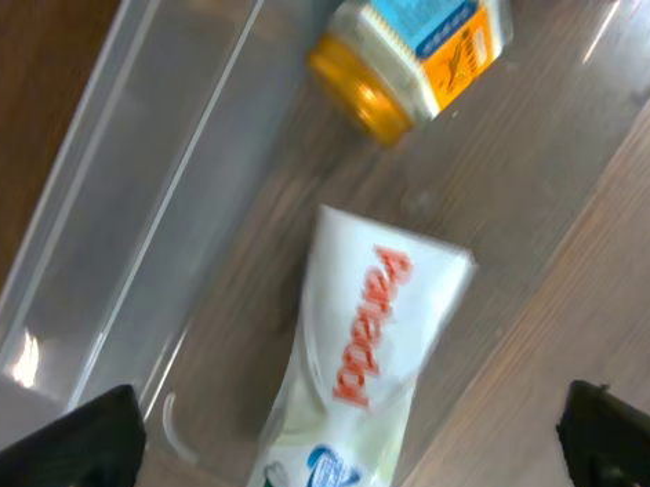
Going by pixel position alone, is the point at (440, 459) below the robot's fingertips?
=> yep
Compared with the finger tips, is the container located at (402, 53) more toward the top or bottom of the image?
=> top
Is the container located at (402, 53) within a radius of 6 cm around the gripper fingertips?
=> nope
